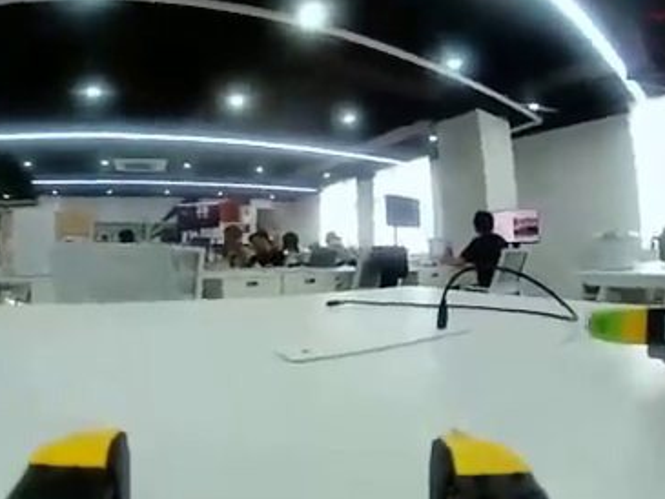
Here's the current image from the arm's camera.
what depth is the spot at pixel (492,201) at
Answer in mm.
4274 millimeters or so.
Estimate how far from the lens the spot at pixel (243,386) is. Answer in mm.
Depth: 326 millimeters.
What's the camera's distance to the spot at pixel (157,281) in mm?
Approximately 1094 millimeters.
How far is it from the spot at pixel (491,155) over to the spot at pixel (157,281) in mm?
It comes to 4251 millimeters.
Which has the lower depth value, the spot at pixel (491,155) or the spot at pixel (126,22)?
The spot at pixel (126,22), I think.
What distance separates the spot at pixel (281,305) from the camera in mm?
Approximately 892 millimeters.
